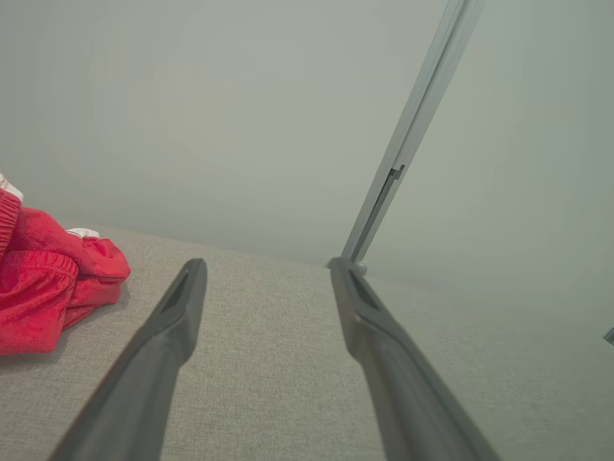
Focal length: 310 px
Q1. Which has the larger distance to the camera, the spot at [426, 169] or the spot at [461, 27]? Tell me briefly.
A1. The spot at [426, 169].

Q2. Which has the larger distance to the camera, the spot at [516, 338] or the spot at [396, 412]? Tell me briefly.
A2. The spot at [516, 338].

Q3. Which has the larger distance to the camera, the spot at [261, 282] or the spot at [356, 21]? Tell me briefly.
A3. The spot at [356, 21].

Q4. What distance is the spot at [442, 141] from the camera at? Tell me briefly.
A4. I'd estimate 29 in.

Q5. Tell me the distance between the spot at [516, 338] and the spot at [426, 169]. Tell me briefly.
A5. Best guess: 16 in.

